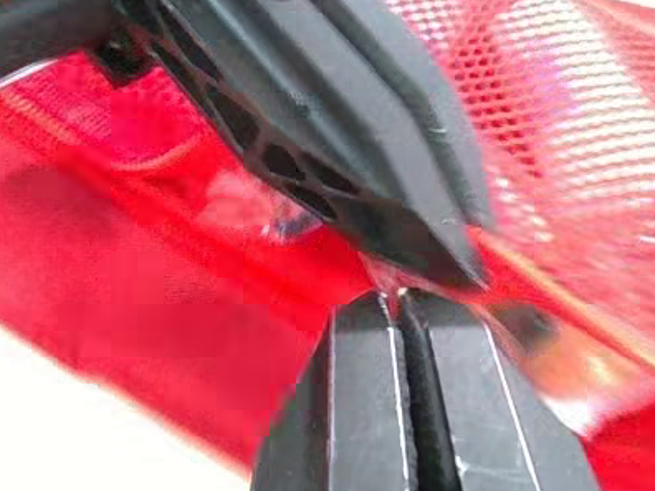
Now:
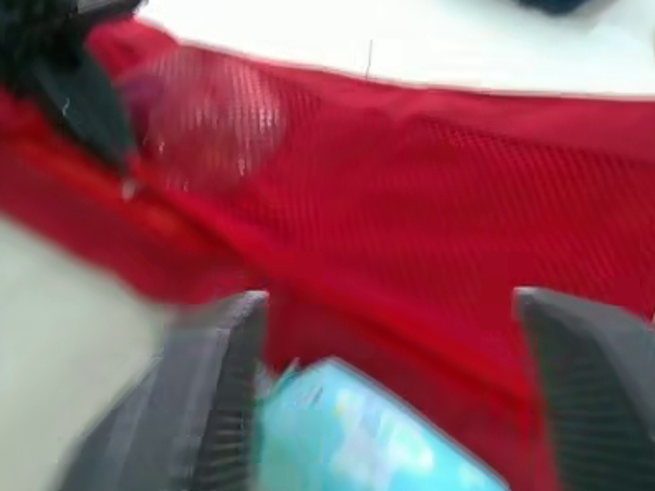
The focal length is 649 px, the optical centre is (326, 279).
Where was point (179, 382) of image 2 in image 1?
on the gripper
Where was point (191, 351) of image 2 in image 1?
on the gripper
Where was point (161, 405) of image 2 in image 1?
on the gripper
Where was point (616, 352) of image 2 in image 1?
on the gripper
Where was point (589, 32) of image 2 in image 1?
out of view
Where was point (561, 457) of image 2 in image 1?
on the gripper
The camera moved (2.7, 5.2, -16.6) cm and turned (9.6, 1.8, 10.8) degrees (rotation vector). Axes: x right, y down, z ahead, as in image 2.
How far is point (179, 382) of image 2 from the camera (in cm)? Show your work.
Match in image 1: it moves with the camera, so can't triangulate
Estimated depth ≈ 7.0 cm
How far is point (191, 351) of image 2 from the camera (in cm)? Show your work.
Match in image 1: it moves with the camera, so can't triangulate
Estimated depth ≈ 7.5 cm
